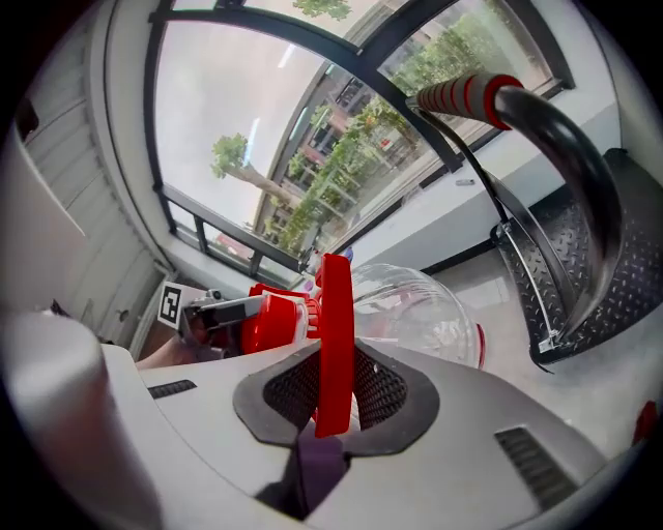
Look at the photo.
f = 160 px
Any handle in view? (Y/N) Y
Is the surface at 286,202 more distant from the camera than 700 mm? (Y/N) Y
